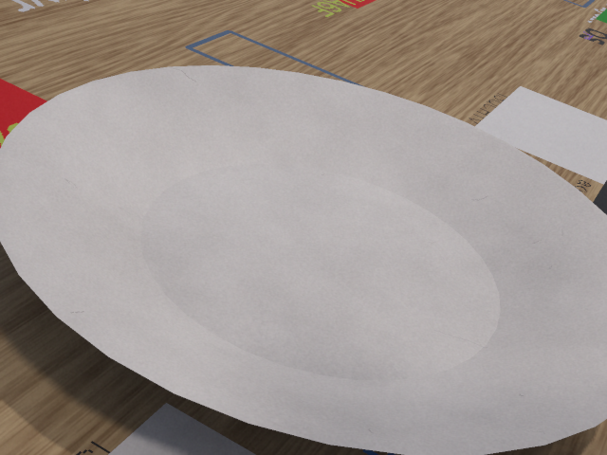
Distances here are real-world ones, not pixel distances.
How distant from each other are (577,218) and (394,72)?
14.7 centimetres

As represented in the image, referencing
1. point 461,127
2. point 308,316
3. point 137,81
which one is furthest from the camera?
point 461,127

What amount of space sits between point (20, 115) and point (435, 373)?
0.165 metres

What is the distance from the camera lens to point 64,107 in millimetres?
281

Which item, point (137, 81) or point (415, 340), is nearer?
point (415, 340)

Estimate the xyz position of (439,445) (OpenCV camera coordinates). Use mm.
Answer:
(28, 44, 192)

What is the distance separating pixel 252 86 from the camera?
0.330m

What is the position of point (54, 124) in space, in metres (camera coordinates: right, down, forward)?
(-0.072, -0.030, 0.274)

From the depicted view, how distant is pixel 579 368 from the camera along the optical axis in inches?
9.26

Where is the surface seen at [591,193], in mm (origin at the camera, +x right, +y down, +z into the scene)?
(110, -13, 359)

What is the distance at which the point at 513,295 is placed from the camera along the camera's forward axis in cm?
27.5

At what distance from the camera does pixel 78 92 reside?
11.41 inches

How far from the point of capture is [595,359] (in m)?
0.238

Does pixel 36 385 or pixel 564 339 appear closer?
pixel 36 385

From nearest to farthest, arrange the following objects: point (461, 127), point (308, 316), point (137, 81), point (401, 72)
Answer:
1. point (308, 316)
2. point (137, 81)
3. point (461, 127)
4. point (401, 72)

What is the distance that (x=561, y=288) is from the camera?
0.273m

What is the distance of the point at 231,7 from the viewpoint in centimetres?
44.7

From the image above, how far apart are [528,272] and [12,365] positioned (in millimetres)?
151

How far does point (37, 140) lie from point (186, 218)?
47mm

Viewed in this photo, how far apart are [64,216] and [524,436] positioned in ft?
0.416

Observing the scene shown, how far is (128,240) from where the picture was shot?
25.5 cm

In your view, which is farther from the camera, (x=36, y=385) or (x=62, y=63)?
(x=62, y=63)

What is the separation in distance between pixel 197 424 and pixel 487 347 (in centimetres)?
8.5
